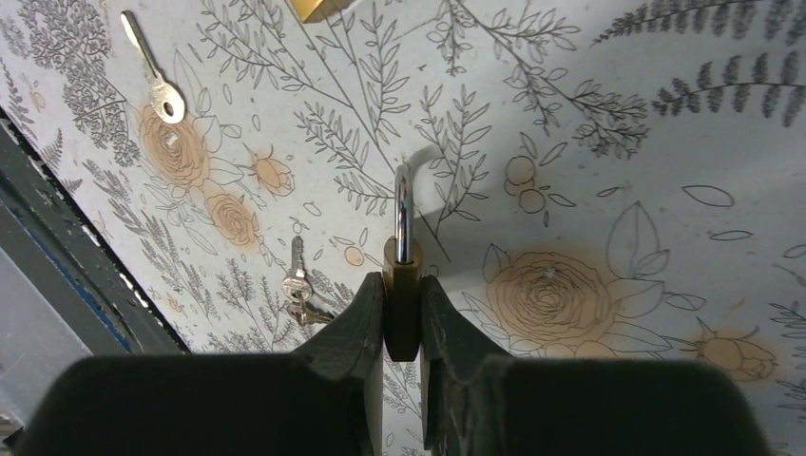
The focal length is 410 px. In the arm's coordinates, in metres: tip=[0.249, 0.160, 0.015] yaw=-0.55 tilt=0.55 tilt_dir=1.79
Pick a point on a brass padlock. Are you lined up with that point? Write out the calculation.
Brass padlock: at (401, 249)
Going straight down, the gripper lands at: (416, 267)
Gap right in the image ≈ 0.003 m
Gap up in the image ≈ 0.020 m
Image right, in the arm's axes = (cos(yaw), sin(yaw)) = (cos(-0.55), sin(-0.55)) = (0.853, -0.523)
Image up, in the arm's axes = (-sin(yaw), cos(yaw)) = (0.523, 0.853)
Move = gap right * image right + gap up * image up = 0.003 * (0.853, -0.523) + 0.020 * (0.523, 0.853) = (0.013, 0.015) m
Goal = tip + move = (0.249, 0.160) + (0.013, 0.015) = (0.262, 0.175) m
Length of the move = sqrt(0.013^2 + 0.015^2) = 0.01985 m
Lined up (within 0.02 m)? 0.01985 < 0.02, so yes
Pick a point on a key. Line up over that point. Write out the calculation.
Key: at (166, 99)
Going straight down, the gripper lands at: (416, 267)
Gap right in the image ≈ -0.114 m
Gap up in the image ≈ 0.056 m
Image right, in the arm's axes = (cos(yaw), sin(yaw)) = (cos(-0.55), sin(-0.55)) = (0.853, -0.523)
Image up, in the arm's axes = (-sin(yaw), cos(yaw)) = (0.523, 0.853)
Move = gap right * image right + gap up * image up = -0.114 * (0.853, -0.523) + 0.056 * (0.523, 0.853) = (-0.068, 0.107) m
Goal = tip + move = (0.249, 0.160) + (-0.068, 0.107) = (0.181, 0.267) m
Length of the move = sqrt((-0.068)^2 + 0.107^2) = 0.127 m
Lined up already (within 0.02 m)? 0.127 >= 0.02, so no
